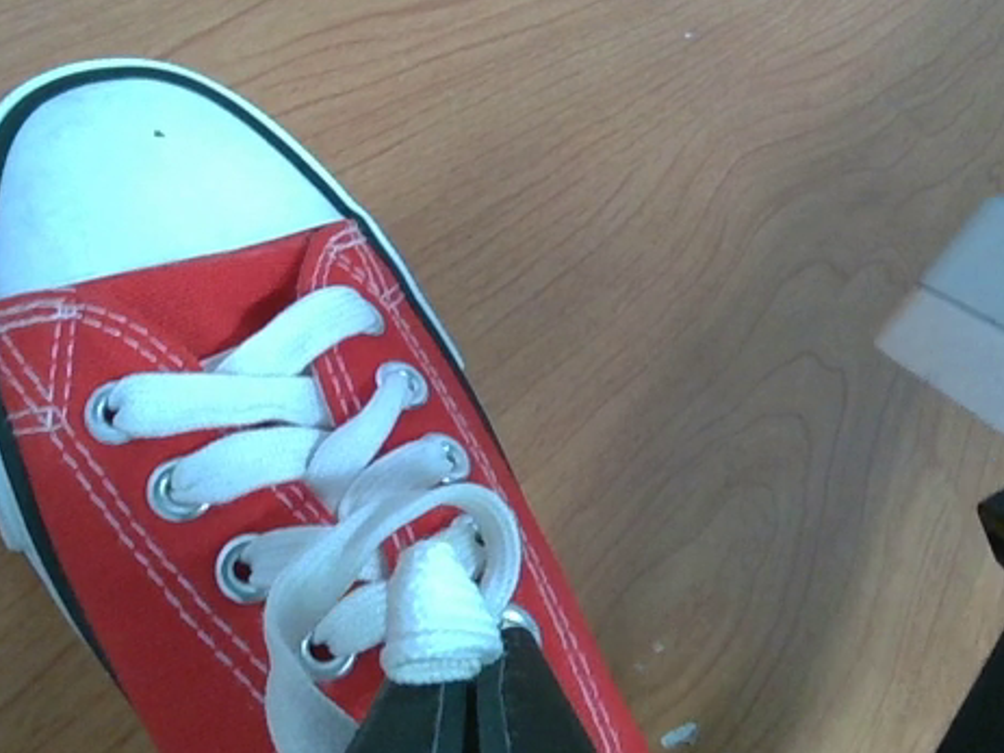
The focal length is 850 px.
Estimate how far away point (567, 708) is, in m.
0.07
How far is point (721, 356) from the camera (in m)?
0.25
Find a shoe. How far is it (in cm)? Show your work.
Location: (241, 463)
Opposite edges: (75, 626), (487, 421)
Span in pixels = sqrt((487 - 75)^2 + (626 - 421)^2) = 460 px
Physical span: about 7.7 cm
Distance = focal length * physical span / span in pixels = 850 * 7.7 / 460 = 14.2 cm
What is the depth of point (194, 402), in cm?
13.2
